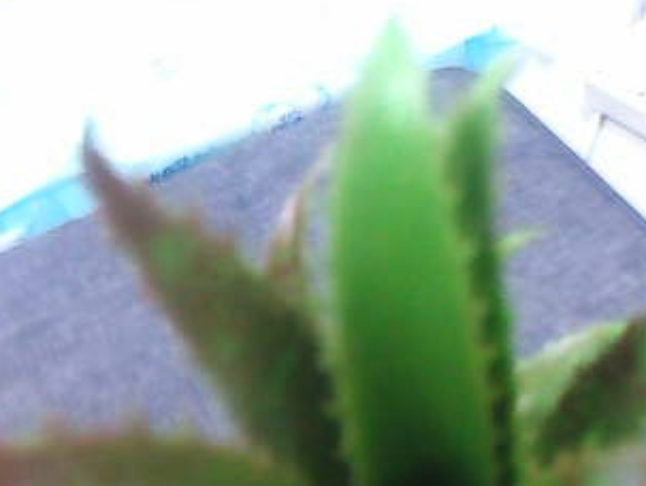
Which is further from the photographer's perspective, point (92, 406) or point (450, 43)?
point (450, 43)

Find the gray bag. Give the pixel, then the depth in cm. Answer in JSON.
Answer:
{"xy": [33, 320], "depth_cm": 33.8}

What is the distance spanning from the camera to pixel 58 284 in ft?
1.139

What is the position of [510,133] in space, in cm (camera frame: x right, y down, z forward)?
(7.2, -4.2, 36.6)

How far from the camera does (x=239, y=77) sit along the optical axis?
15.10 inches

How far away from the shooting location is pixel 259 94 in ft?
1.240

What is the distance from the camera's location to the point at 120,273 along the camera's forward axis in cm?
34.7

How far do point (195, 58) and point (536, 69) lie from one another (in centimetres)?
15.6

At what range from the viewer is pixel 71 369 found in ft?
1.068

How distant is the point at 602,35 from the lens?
1.470 feet

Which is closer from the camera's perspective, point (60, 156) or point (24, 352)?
point (24, 352)

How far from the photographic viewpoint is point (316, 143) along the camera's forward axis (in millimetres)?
374

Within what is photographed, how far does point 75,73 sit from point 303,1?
95 mm

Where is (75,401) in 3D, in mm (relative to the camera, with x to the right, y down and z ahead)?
(-75, 48, 318)

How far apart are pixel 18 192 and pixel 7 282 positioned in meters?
0.035

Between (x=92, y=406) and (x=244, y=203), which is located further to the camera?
(x=244, y=203)

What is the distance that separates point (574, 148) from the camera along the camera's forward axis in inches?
14.27

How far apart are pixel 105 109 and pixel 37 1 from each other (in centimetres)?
18.3

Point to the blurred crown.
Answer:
(416, 384)
